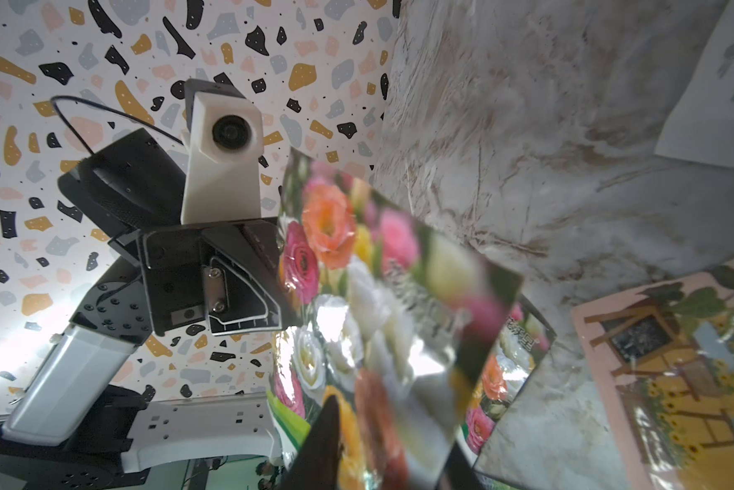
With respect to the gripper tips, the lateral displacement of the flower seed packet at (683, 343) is 129 millimetres right.
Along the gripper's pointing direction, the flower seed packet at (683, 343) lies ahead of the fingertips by 28 millimetres.
